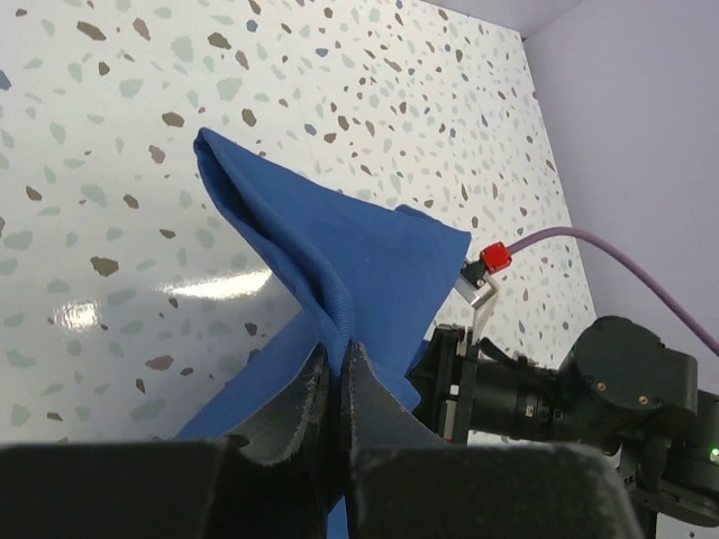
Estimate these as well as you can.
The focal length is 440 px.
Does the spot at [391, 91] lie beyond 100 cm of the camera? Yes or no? No.
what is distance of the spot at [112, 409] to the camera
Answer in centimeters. 32.8 cm.
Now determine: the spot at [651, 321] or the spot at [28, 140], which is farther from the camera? The spot at [651, 321].
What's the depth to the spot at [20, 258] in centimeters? 31.2 cm.
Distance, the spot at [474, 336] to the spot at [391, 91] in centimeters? 38.4 cm.
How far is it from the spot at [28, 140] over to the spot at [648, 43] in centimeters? 84.8 cm.
